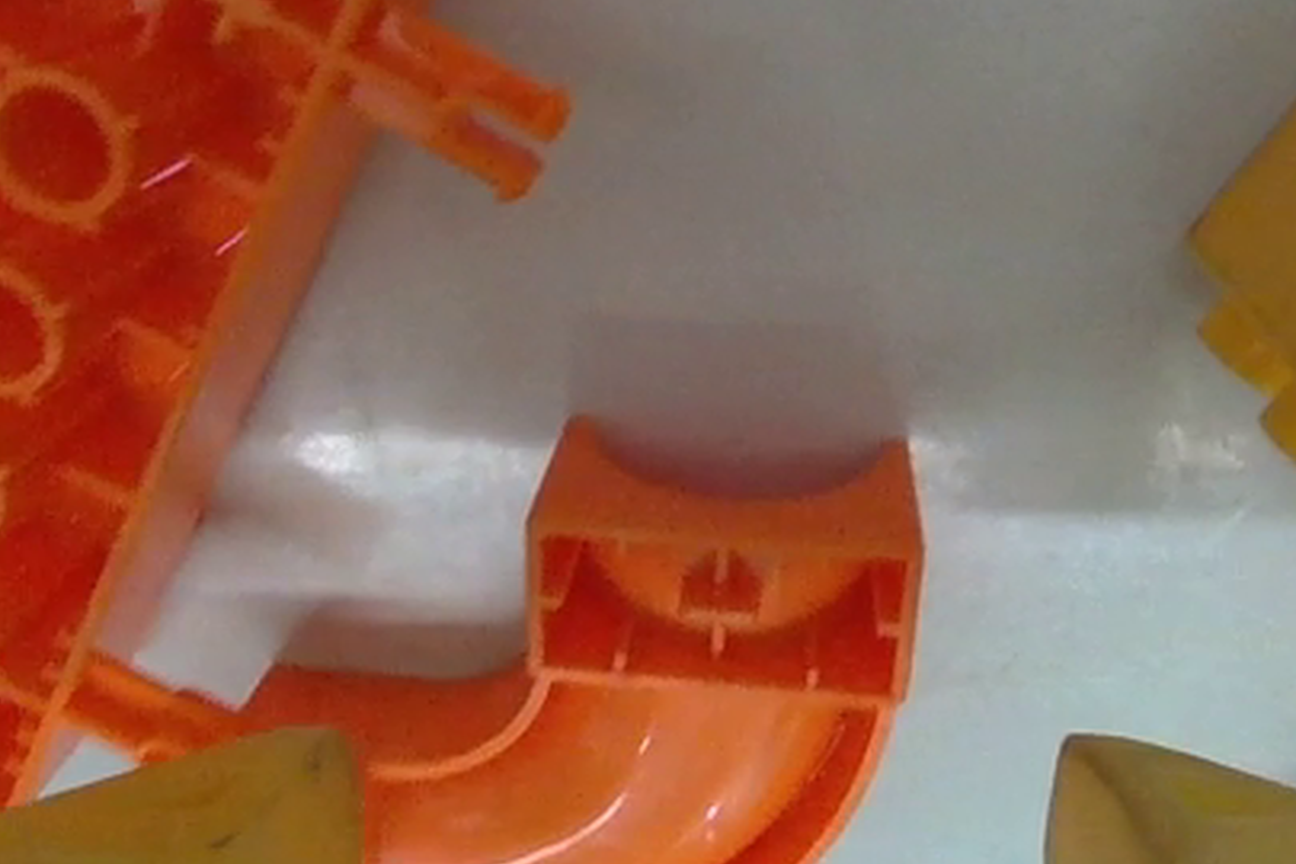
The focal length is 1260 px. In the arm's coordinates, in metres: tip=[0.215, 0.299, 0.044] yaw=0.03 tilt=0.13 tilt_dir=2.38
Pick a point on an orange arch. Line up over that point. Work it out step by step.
Orange arch: pixel (670, 734)
Going straight down, the gripper lands at: (721, 702)
Gap right in the image: about -0.005 m
Gap up in the image: about -0.009 m
Image right, in the arm's axes = (cos(yaw), sin(yaw)) = (cos(0.03), sin(0.03)) = (1.000, 0.030)
Image up, in the arm's axes = (-sin(yaw), cos(yaw)) = (-0.030, 1.000)
Move = gap right * image right + gap up * image up = -0.005 * (1.000, 0.030) + (-0.009) * (-0.030, 1.000) = (-0.005, -0.009) m
Goal = tip + move = (0.215, 0.299) + (-0.005, -0.009) = (0.210, 0.290) m
Distance to move = sqrt((-0.005)^2 + (-0.009)^2) = 0.010 m
Lined up before moving (within 0.02 m)? 0.010 < 0.02, so yes
